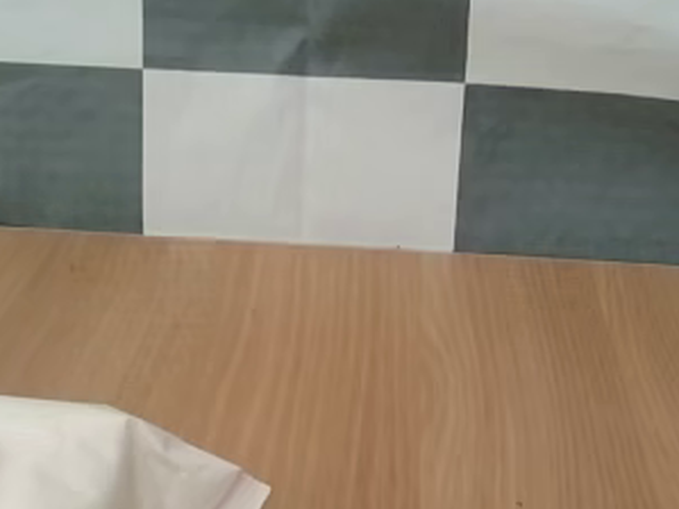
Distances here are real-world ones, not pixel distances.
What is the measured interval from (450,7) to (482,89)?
39 mm

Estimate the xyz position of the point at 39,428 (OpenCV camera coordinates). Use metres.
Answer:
(-0.075, 0.044, 0.220)

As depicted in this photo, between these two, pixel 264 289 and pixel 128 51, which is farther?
pixel 128 51

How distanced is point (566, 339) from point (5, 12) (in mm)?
302

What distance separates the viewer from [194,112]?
43.9 cm

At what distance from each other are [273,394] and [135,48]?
194mm

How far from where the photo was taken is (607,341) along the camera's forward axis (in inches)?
14.68

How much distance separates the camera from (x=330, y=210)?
0.442m

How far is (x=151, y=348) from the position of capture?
1.194 feet

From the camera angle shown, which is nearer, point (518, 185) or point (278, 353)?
point (278, 353)

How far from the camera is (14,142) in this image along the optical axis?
44.7 cm

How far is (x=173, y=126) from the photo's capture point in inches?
17.36

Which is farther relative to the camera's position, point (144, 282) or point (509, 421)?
point (144, 282)

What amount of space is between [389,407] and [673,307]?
154 mm

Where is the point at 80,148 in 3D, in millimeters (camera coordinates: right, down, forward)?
(-127, -51, 445)

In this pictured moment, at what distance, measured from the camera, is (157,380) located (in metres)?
0.345

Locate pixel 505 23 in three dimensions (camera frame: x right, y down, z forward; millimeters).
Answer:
(75, -103, 410)

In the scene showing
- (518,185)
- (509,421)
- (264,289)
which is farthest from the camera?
(518,185)

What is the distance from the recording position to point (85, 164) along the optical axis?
44.6cm

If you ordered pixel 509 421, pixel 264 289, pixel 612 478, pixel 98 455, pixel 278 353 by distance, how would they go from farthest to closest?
pixel 264 289 → pixel 278 353 → pixel 509 421 → pixel 612 478 → pixel 98 455

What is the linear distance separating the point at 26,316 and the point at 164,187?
99 mm

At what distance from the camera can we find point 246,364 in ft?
1.166
